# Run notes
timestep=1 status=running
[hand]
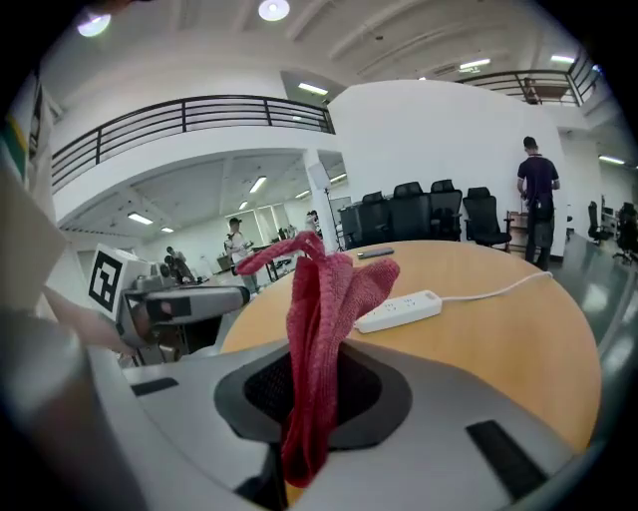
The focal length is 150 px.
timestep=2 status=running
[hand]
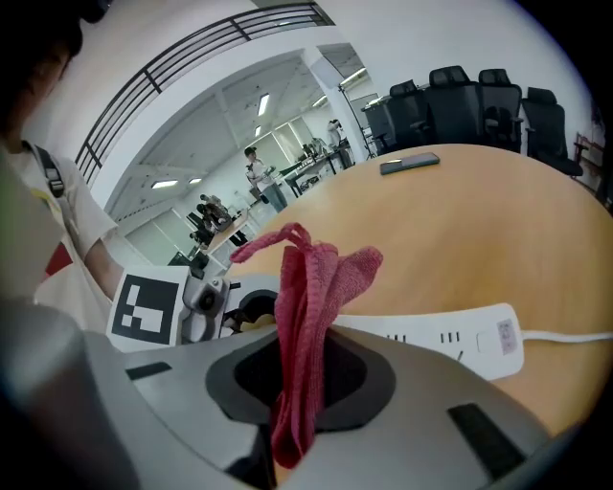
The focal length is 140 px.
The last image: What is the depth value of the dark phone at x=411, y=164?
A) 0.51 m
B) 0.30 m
B
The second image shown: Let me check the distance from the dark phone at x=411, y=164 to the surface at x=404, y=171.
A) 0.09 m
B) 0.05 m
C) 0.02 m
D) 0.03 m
D
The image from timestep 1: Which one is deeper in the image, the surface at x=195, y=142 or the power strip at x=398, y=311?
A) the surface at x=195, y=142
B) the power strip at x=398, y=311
A
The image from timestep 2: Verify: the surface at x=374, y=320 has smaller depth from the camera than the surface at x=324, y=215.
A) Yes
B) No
A
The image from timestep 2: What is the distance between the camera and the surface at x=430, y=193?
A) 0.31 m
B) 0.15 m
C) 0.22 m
C
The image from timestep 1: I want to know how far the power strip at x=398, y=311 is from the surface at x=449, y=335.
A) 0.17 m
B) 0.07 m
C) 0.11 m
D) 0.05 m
C
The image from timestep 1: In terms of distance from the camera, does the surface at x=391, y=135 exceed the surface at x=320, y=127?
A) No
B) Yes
A
